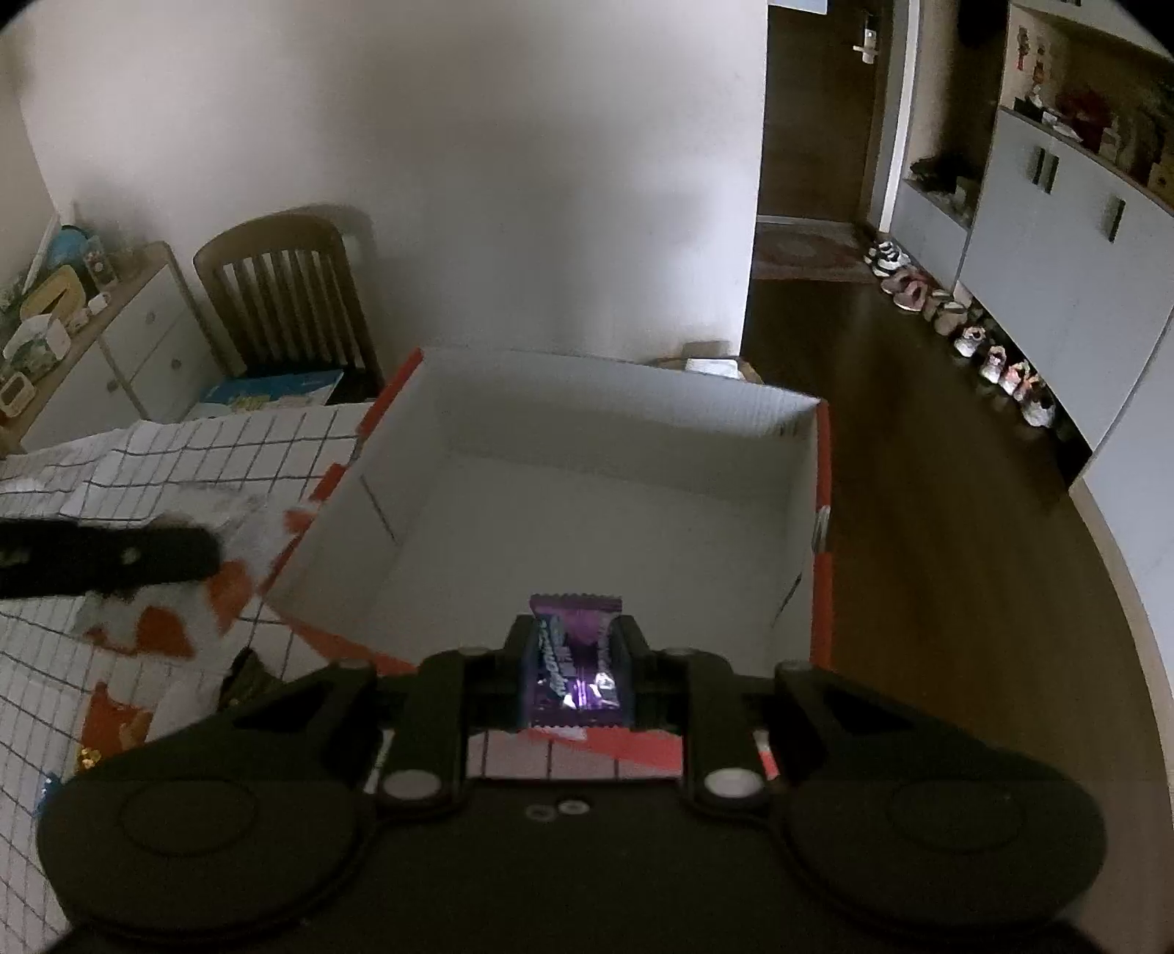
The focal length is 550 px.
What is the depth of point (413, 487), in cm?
38.3
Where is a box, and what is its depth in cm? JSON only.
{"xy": [503, 478], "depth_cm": 41.1}
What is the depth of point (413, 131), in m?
0.80
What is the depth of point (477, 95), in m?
0.75
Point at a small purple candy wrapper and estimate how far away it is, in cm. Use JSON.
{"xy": [572, 687], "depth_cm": 12.4}
